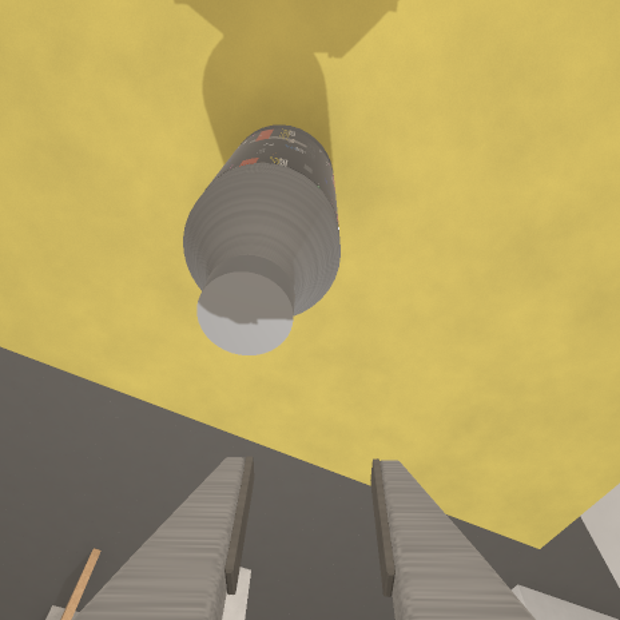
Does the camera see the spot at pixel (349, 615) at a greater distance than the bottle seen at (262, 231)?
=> Yes.
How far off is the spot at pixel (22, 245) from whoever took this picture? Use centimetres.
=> 32.6 cm.
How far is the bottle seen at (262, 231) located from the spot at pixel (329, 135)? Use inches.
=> 5.7 in.
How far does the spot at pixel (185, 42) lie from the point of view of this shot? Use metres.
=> 0.267 m.
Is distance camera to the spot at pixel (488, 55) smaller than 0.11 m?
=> No.
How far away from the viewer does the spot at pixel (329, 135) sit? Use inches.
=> 11.3 in.
